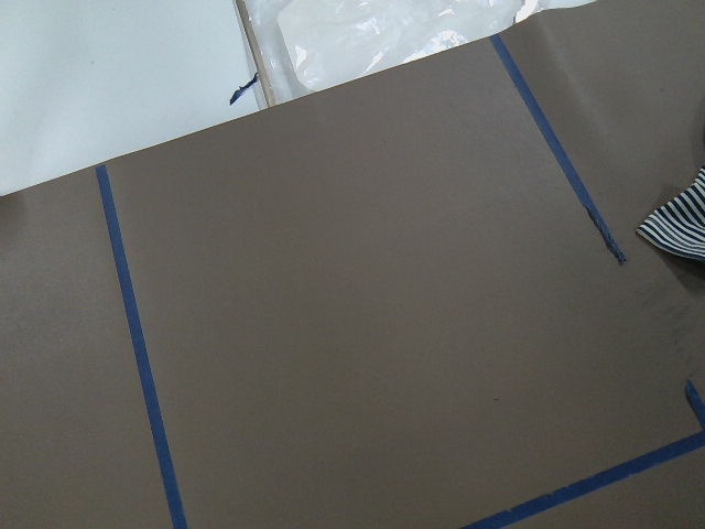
From where this photo was taken, how far away is the surface at (255, 248)?
(1) 451 mm (2) 262 mm
(1) 451 mm
I need the actual distance from the surface at (88, 117) to the surface at (17, 513), not the on-screen one.
(1) 291 mm (2) 438 mm
(2) 438 mm
What's the distance between the surface at (96, 402) and the surface at (255, 248)?
(1) 180 mm (2) 356 mm (3) 705 mm (4) 91 mm
(1) 180 mm
what is distance of the surface at (527, 321) to the camera
(1) 659 mm (2) 422 mm
(2) 422 mm
Can you tell me whether the surface at (521, 150) or the surface at (88, 117) is closer to the camera?
(1) the surface at (88, 117) (2) the surface at (521, 150)
(2) the surface at (521, 150)
